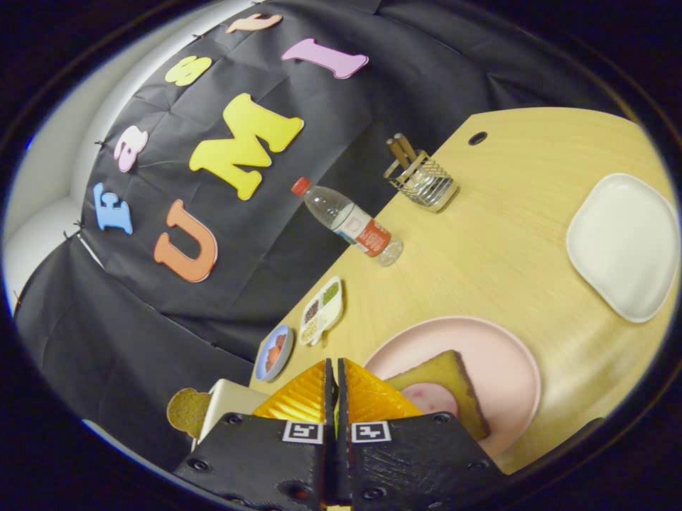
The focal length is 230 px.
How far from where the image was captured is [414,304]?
30.4cm

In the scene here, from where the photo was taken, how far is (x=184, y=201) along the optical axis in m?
0.719

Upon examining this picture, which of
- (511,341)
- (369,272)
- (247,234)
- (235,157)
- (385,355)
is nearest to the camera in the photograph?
(511,341)

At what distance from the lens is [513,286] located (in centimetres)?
18.1

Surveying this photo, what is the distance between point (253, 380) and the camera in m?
0.664

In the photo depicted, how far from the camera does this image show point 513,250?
0.204 m

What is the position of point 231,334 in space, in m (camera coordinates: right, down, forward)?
(-0.517, 0.426, 0.932)

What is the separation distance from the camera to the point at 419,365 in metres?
0.198

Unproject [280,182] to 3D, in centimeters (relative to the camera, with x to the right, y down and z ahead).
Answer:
(-20.6, -28.2, 72.0)

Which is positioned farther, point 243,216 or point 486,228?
point 243,216

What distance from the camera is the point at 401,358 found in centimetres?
23.3

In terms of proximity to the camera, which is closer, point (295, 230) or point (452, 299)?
point (452, 299)

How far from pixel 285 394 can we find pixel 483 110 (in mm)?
1053

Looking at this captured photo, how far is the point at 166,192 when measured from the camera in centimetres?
69.3

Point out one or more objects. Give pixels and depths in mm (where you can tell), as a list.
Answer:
- clear plastic bottle (349, 224)
- white rounded-square tray (626, 245)
- small blue dish (274, 353)
- rounded brown slice (187, 410)
- smooth pink round plate (509, 369): 124 mm
- wire holder (425, 181)

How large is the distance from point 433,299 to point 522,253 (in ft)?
0.442

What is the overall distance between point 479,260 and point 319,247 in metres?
0.631

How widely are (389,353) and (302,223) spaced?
63.1cm
